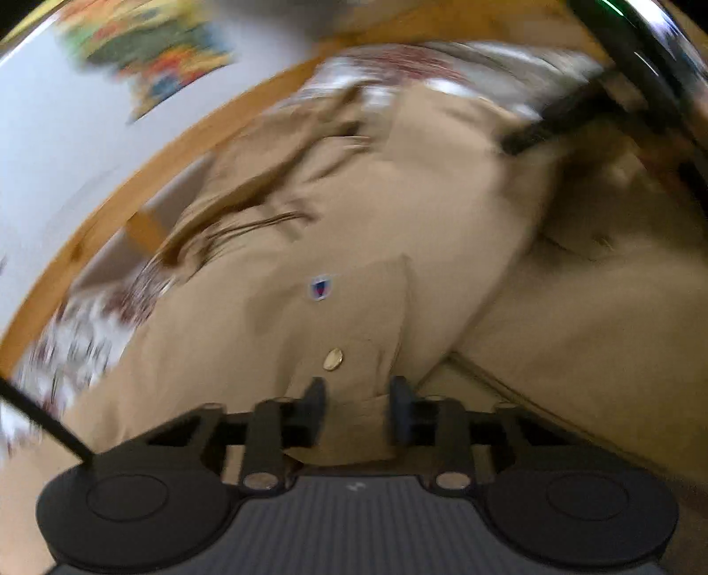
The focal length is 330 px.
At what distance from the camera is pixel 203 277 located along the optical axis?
12.79 inches

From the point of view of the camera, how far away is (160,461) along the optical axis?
0.06m

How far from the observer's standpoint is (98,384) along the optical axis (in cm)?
29.6

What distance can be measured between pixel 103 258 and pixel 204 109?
0.33 m

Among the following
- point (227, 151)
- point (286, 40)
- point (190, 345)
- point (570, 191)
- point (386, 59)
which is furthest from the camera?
point (286, 40)

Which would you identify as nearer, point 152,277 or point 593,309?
point 593,309

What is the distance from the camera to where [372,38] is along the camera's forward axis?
1.597 feet

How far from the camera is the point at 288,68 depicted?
497 millimetres

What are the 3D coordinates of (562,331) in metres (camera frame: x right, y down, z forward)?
(0.105, 0.013, 0.147)

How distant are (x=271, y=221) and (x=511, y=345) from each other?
265 mm

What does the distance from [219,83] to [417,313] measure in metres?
0.61

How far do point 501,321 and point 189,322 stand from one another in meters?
0.28

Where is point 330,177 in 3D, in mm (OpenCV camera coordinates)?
(-30, -139, 334)

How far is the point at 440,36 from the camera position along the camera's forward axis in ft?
1.32

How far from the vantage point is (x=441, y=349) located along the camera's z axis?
17.6 centimetres

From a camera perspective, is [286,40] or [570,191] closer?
[570,191]

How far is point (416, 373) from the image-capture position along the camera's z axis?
0.567ft

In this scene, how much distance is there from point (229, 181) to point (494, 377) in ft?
1.47

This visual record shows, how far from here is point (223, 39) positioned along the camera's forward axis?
45.3 cm

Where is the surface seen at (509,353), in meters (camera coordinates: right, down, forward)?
(0.078, 0.024, 0.158)

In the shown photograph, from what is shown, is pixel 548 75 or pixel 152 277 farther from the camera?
pixel 152 277

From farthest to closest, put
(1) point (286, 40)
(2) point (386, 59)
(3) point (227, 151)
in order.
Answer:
(1) point (286, 40), (3) point (227, 151), (2) point (386, 59)

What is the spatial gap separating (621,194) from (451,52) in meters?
0.40
